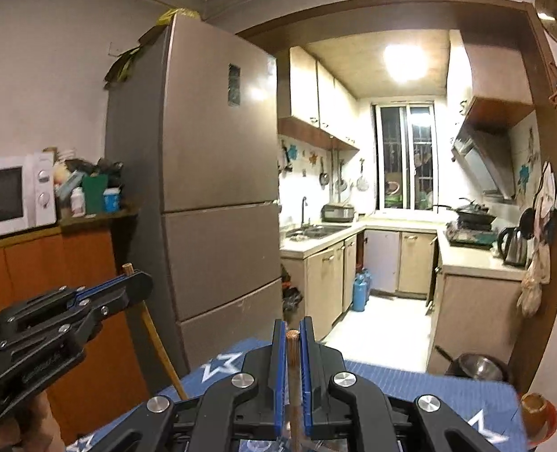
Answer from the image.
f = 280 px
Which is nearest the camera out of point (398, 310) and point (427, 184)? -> point (398, 310)
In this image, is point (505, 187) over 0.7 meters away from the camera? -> yep
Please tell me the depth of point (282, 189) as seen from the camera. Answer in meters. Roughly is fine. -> approx. 2.4 meters
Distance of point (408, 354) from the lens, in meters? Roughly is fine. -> approx. 1.7 meters
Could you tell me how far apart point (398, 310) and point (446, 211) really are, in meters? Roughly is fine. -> approx. 1.3 meters
